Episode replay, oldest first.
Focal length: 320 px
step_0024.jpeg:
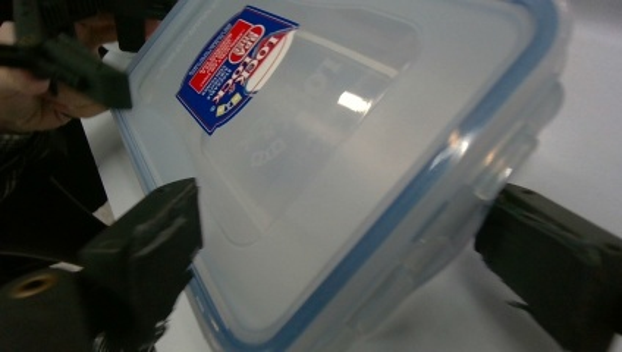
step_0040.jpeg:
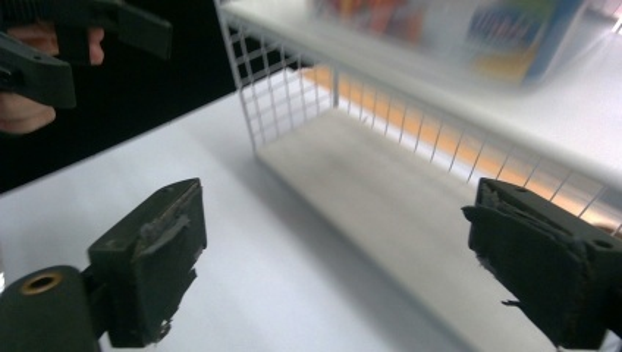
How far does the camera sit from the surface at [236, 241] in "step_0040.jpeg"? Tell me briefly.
Maybe 360 millimetres.
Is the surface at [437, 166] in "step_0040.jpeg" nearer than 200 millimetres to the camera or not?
no
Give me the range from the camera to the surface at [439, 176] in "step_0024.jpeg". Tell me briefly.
Looks like 72 millimetres.
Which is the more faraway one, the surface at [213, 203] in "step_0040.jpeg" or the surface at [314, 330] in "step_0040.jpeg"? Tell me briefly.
The surface at [213, 203] in "step_0040.jpeg".
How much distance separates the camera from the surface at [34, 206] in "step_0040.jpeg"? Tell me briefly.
Roughly 413 millimetres.
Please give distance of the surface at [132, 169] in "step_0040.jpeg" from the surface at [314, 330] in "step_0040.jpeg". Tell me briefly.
Close to 342 millimetres.
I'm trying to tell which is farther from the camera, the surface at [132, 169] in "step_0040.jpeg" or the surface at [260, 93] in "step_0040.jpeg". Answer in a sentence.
The surface at [260, 93] in "step_0040.jpeg" is the more distant one.
